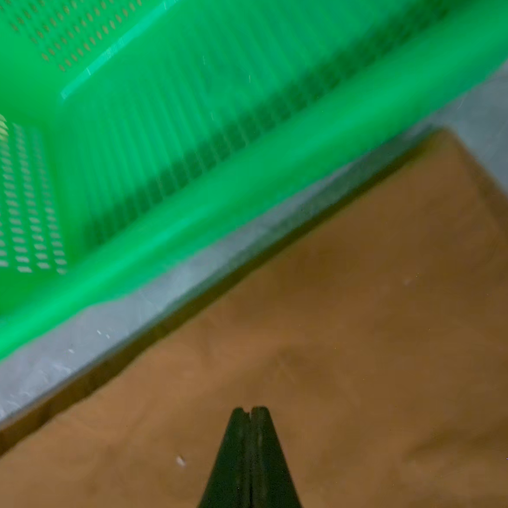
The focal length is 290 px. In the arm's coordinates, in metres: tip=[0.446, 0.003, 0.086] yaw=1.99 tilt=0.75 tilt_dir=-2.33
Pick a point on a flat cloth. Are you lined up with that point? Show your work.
Flat cloth: pixel (359, 355)
Where the gripper would land if lowered straight down: (290, 380)
Offset right in the image ≈ 0.038 m
Offset up in the image ≈ 0.015 m
Image right, in the arm's axes = (cos(yaw), sin(yaw)) = (cos(1.99), sin(1.99)) = (-0.407, 0.913)
Image up, in the arm's axes = (-sin(yaw), cos(yaw)) = (-0.913, -0.407)
Move = offset right * image right + offset up * image up = 0.038 * (-0.407, 0.913) + 0.015 * (-0.913, -0.407) = (-0.029, 0.029) m
New position = tip + move = (0.446, 0.003) + (-0.029, 0.029) = (0.417, 0.032) m
Length of the move = sqrt((-0.029)^2 + 0.029^2) = 0.041 m
Lined up (within 0.02 m)? 0.041 >= 0.02, so no
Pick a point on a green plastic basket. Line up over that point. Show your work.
Green plastic basket: pixel (135, 175)
Where the gripper would land if lowered straight down: (290, 380)
Offset right in the image ≈ -0.115 m
Offset up in the image ≈ 0.135 m
Image right, in the arm's axes = (cos(yaw), sin(yaw)) = (cos(1.99), sin(1.99)) = (-0.407, 0.913)
Image up, in the arm's axes = (-sin(yaw), cos(yaw)) = (-0.913, -0.407)
Move = offset right * image right + offset up * image up = -0.115 * (-0.407, 0.913) + 0.135 * (-0.913, -0.407) = (-0.076, -0.160) m
New position = tip + move = (0.446, 0.003) + (-0.076, -0.160) = (0.370, -0.157) m
Length of the move = sqrt((-0.076)^2 + (-0.160)^2) = 0.177 m
Lined up to begin with (within 0.02 m)? 0.177 >= 0.02, so no
